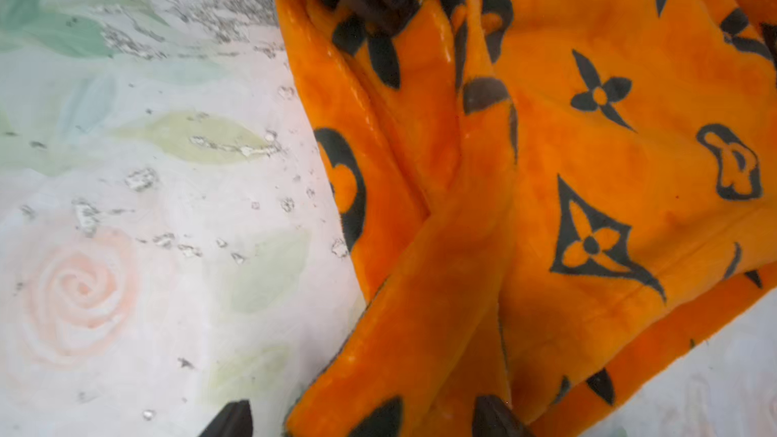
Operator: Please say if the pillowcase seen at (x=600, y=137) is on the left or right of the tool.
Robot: right
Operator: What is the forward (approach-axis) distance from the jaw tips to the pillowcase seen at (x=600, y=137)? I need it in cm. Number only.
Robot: 12.6
